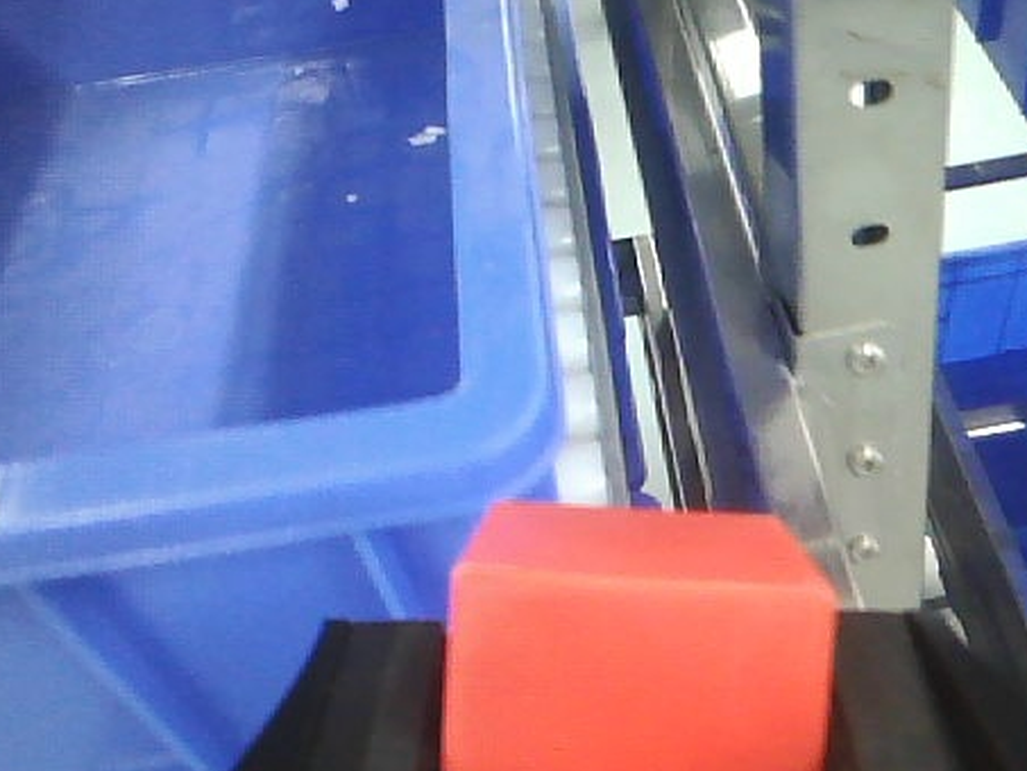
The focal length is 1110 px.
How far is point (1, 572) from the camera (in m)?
0.212
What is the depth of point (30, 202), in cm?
56.0
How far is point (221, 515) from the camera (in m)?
0.208
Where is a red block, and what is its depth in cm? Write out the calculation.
Pixel: (638, 674)
Endpoints: (446, 718), (824, 739)
Apparent span = √((824 - 446)² + (739 - 718)²) = 379 px
Actual span ≈ 3.2 cm
Distance = focal length · actual span / apparent span = 1110 · 3.2 / 379 = 9.4 cm
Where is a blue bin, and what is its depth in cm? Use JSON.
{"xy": [230, 357], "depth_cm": 47.6}
